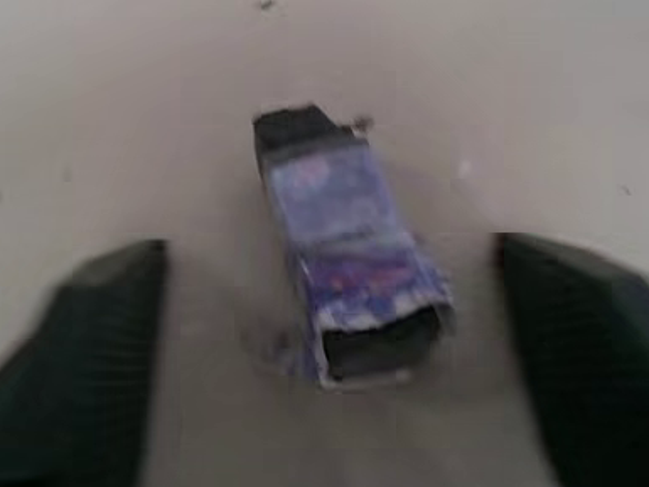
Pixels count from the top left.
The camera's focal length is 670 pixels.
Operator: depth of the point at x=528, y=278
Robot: around 9.5 centimetres
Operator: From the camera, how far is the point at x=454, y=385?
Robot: around 9.7 centimetres
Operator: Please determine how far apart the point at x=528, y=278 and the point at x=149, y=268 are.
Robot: around 5.3 centimetres
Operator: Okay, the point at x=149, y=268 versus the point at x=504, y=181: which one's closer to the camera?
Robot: the point at x=149, y=268
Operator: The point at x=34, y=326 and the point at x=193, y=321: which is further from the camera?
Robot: the point at x=193, y=321
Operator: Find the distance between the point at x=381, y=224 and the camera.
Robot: around 9.1 centimetres
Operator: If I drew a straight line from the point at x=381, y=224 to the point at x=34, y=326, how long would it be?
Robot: around 4.6 centimetres
